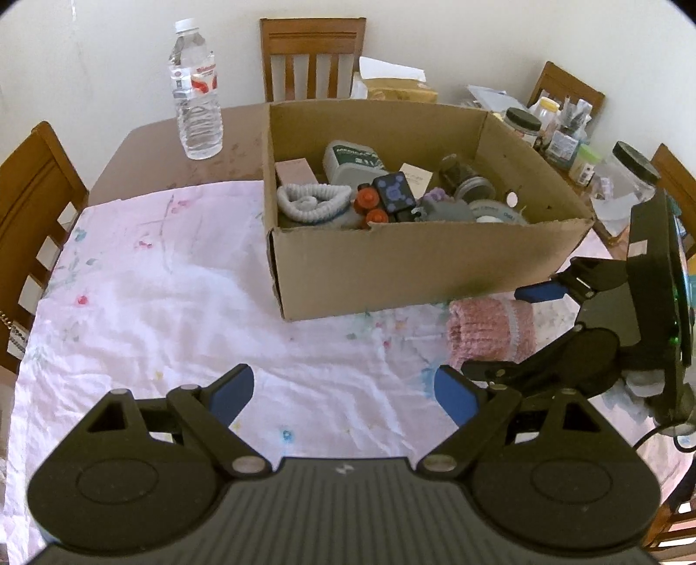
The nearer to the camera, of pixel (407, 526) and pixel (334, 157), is pixel (407, 526).
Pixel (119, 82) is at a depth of 850 mm.
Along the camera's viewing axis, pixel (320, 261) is 212 mm out.
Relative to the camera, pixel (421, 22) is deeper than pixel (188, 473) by 872 mm.
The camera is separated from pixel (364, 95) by 469 mm.
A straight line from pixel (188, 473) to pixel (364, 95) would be 558 mm long.
